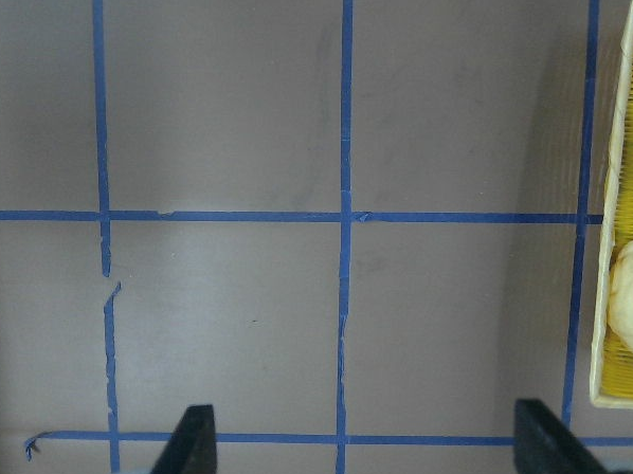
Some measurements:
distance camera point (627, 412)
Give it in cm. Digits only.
51.0
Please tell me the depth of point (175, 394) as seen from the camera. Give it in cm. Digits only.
52.2
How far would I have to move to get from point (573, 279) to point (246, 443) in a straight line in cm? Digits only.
38.2
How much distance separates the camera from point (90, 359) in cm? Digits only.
52.0
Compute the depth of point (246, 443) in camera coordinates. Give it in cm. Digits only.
52.6
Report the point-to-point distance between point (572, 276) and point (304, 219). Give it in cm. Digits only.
27.9
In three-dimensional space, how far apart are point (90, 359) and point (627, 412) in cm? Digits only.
56.8
